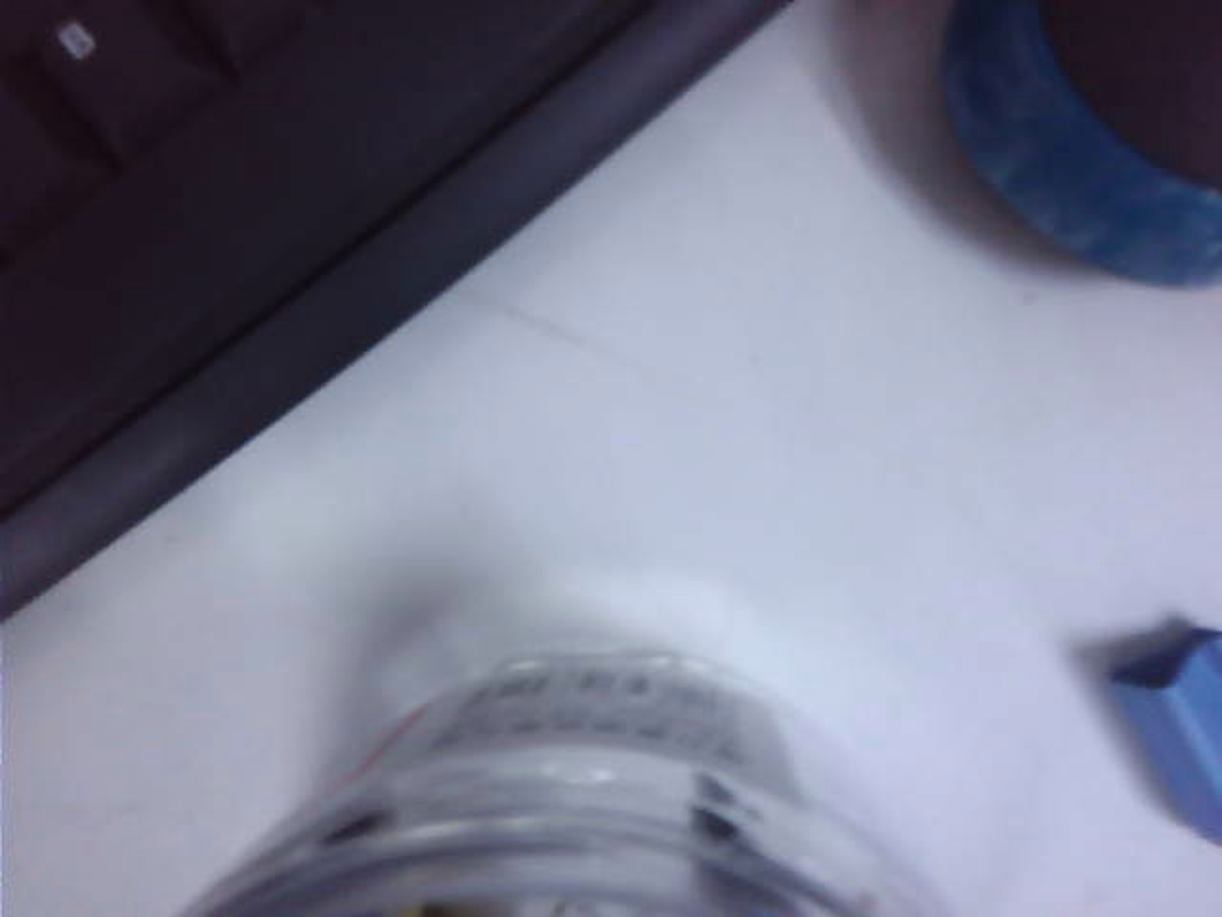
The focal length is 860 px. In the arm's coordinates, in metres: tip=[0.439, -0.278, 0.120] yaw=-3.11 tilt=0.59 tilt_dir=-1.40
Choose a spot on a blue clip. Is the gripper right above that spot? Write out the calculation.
Blue clip: pixel (1169, 692)
Where the gripper would land: (583, 735)
Error right in the image: about 0.078 m
Error up in the image: about 0.012 m
Image right, in the arm's axes = (cos(yaw), sin(yaw)) = (cos(-3.11), sin(-3.11)) = (-1.000, -0.032)
Image up, in the arm's axes = (-sin(yaw), cos(yaw)) = (0.032, -1.000)
Move = error right * image right + error up * image up = 0.078 * (-1.000, -0.032) + 0.012 * (0.032, -1.000) = (-0.078, -0.014) m
Goal = tip + move = (0.439, -0.278) + (-0.078, -0.014) = (0.361, -0.292) m
Distance to move = sqrt((-0.078)^2 + (-0.014)^2) = 0.079 m
Lined up (within 0.02 m)? 0.079 >= 0.02, so no
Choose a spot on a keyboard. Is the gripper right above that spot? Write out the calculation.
Keyboard: pixel (218, 163)
Where the gripper would land: (583, 735)
Error right in the image: about -0.044 m
Error up in the image: about 0.074 m
Image right, in the arm's axes = (cos(yaw), sin(yaw)) = (cos(-3.11), sin(-3.11)) = (-1.000, -0.032)
Image up, in the arm's axes = (-sin(yaw), cos(yaw)) = (0.032, -1.000)
Move = error right * image right + error up * image up = -0.044 * (-1.000, -0.032) + 0.074 * (0.032, -1.000) = (0.046, -0.073) m
Goal = tip + move = (0.439, -0.278) + (0.046, -0.073) = (0.485, -0.351) m
Distance to move = sqrt(0.046^2 + (-0.073)^2) = 0.086 m
Lined up (within 0.02 m)? 0.086 >= 0.02, so no
